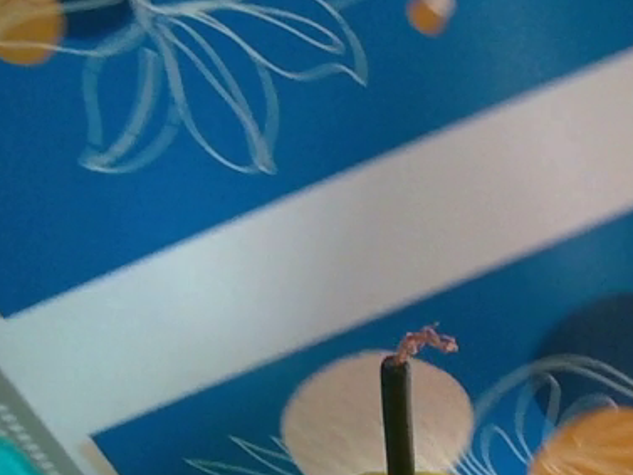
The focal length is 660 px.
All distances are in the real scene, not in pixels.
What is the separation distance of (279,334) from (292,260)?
0.068 m

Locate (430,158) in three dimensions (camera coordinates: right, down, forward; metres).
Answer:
(0.089, -0.061, 0.511)

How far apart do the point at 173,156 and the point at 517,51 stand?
0.268 m

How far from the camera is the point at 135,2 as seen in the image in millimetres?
470

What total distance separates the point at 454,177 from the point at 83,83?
11.00 inches

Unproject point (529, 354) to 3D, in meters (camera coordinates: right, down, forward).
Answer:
(0.192, 0.106, 0.574)

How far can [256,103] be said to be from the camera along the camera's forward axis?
0.494 meters

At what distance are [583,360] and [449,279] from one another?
15.7 cm

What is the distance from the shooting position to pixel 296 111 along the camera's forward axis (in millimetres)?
497

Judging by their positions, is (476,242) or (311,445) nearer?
(476,242)

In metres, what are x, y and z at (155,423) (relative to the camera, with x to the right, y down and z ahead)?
(-0.138, 0.162, 0.584)

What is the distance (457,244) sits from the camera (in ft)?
1.759

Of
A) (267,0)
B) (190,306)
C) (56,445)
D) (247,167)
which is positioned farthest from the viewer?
(56,445)

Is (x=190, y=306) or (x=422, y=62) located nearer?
(x=422, y=62)

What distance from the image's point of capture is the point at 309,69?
0.487 meters

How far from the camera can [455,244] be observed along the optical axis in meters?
0.536

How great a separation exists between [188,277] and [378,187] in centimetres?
16.7

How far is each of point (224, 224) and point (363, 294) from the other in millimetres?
126

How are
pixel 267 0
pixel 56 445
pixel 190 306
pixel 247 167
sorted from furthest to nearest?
pixel 56 445
pixel 190 306
pixel 247 167
pixel 267 0

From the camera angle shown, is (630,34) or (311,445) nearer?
(630,34)

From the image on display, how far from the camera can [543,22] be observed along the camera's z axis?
0.479 m

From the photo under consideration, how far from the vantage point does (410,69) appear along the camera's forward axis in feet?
1.602

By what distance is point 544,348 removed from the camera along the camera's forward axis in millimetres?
572
